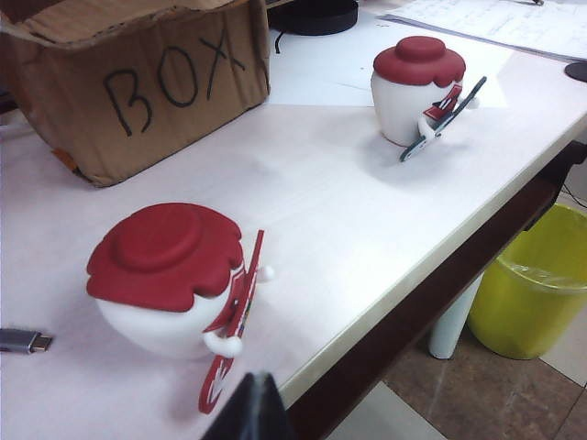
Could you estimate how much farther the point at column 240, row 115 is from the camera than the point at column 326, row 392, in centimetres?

Depth difference is 17 centimetres.

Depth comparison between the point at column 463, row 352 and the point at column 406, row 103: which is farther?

I'd go with the point at column 463, row 352.

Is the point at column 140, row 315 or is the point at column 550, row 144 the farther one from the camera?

My answer is the point at column 550, row 144.

